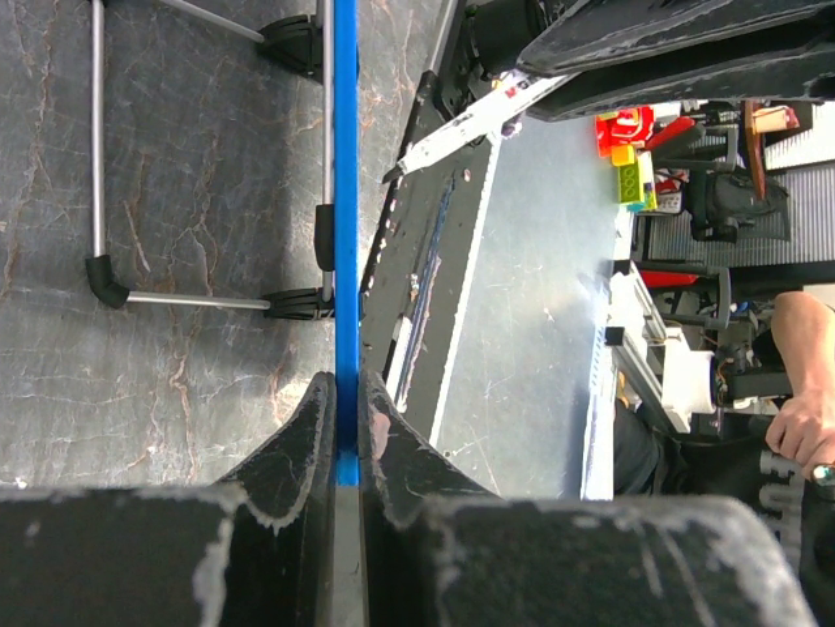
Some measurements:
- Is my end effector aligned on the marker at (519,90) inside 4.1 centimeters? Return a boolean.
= False
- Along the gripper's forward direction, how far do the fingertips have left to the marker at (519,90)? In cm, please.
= 8.2
